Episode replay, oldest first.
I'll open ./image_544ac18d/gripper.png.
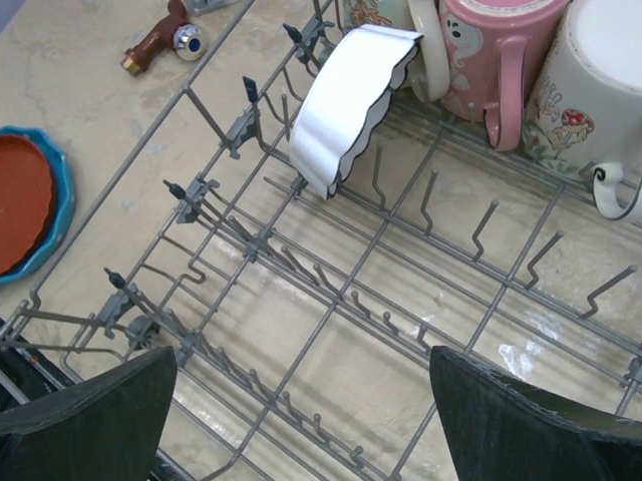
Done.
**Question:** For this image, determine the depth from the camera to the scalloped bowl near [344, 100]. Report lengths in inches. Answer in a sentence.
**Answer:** The estimated depth of the scalloped bowl near [344, 100] from the camera is 11.2 inches.

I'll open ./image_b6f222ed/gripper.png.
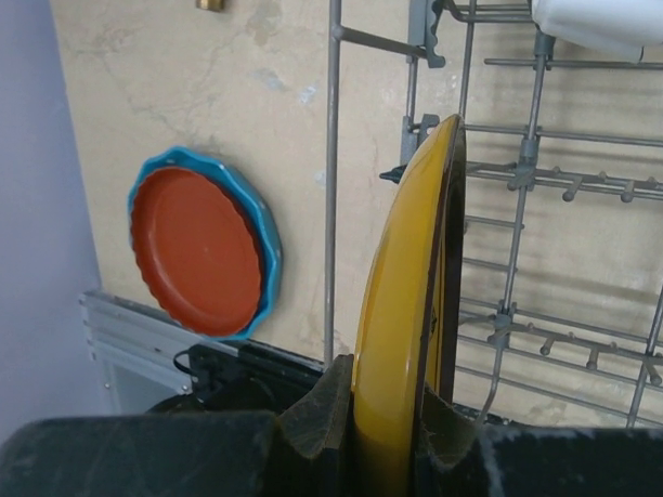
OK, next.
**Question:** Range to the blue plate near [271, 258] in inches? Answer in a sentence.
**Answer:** The distance between the lens and the blue plate near [271, 258] is 17.1 inches.

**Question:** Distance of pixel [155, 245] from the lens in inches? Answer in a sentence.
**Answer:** In this image, the depth of pixel [155, 245] is roughly 20.8 inches.

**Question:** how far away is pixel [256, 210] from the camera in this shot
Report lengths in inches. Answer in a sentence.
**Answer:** Pixel [256, 210] appears at a camera distance of 16.5 inches.

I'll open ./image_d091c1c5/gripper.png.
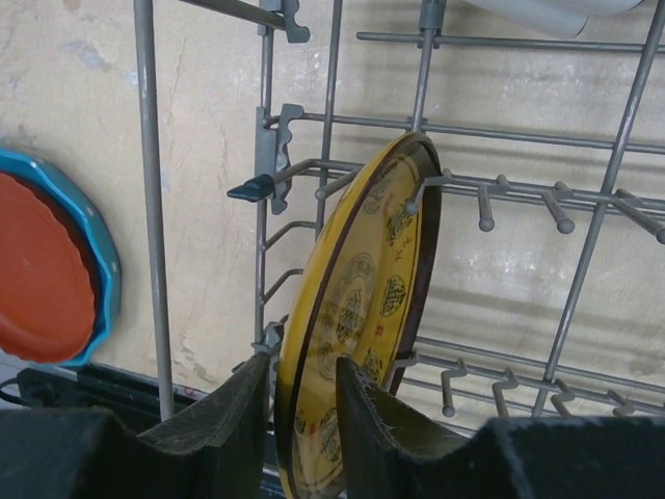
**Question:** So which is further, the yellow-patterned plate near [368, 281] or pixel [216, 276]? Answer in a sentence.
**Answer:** Ranking the yellow-patterned plate near [368, 281] and pixel [216, 276] by depth, the farther comes out as pixel [216, 276].

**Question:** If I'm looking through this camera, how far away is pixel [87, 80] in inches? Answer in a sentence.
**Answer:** In this image, the depth of pixel [87, 80] is roughly 11.9 inches.

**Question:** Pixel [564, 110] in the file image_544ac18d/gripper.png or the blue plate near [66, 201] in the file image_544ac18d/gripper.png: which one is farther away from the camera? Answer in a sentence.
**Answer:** Depth comparison of pixel [564, 110] in the file image_544ac18d/gripper.png and the blue plate near [66, 201] in the file image_544ac18d/gripper.png: the farther is the blue plate near [66, 201] in the file image_544ac18d/gripper.png.

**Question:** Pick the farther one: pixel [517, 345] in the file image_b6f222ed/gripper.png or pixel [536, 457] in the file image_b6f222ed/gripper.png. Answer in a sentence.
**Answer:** Out of pixel [517, 345] in the file image_b6f222ed/gripper.png and pixel [536, 457] in the file image_b6f222ed/gripper.png, the one further from the camera is pixel [517, 345] in the file image_b6f222ed/gripper.png.

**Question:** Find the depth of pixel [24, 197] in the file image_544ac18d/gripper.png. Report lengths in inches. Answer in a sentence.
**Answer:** Measured from the camera, pixel [24, 197] in the file image_544ac18d/gripper.png is 19.2 inches away.

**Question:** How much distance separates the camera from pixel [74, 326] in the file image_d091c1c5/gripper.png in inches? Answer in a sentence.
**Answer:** The z-distance from the camera to pixel [74, 326] in the file image_d091c1c5/gripper.png is 14.5 inches.

